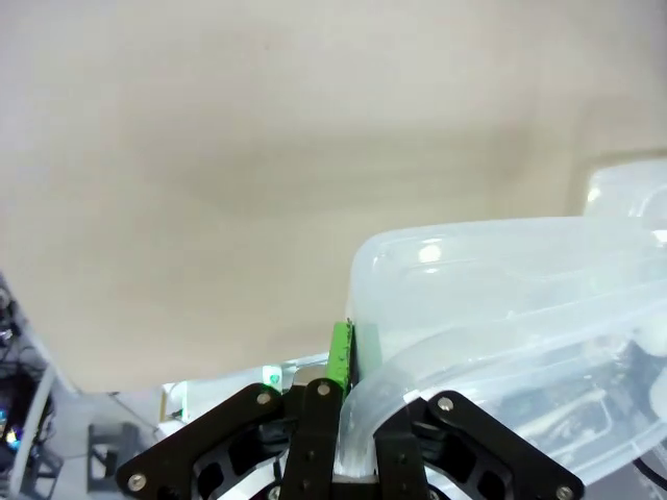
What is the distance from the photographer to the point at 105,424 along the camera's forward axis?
65.52 inches

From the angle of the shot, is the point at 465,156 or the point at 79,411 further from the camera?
the point at 79,411

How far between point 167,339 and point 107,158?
204mm

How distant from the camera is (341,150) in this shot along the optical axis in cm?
31.8

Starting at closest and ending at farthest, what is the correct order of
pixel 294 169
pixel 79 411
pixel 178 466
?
1. pixel 178 466
2. pixel 294 169
3. pixel 79 411

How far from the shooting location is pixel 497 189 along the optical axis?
37.0cm

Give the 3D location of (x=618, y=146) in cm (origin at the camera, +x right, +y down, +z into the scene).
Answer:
(36.8, -14.1, 37.6)

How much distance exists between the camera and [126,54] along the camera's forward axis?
0.24m

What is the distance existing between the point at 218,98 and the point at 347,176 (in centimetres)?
13.1

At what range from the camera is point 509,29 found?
283mm

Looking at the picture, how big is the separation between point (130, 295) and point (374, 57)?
0.32 meters

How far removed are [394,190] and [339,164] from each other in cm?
6.0

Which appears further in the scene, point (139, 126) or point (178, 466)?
point (139, 126)

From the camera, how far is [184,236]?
0.33 metres

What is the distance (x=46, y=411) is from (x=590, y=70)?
2105 millimetres

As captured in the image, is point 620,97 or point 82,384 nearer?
point 620,97

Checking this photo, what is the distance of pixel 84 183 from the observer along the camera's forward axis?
278 millimetres

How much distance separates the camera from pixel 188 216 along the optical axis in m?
0.32

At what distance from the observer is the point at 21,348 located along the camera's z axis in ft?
4.16

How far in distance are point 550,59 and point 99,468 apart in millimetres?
2374

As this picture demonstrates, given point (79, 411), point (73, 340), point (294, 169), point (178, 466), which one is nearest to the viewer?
point (178, 466)

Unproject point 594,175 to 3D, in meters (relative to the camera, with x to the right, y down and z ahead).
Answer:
(0.329, -0.101, 0.390)

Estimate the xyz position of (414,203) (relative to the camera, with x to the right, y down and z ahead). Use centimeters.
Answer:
(7.8, -5.0, 36.0)
